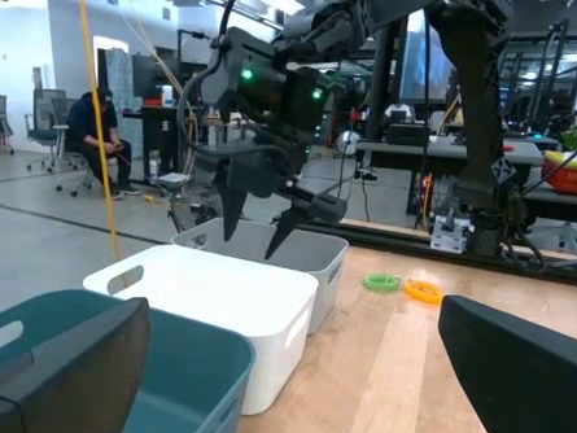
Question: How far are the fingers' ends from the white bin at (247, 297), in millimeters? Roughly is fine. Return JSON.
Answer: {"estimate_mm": 344}

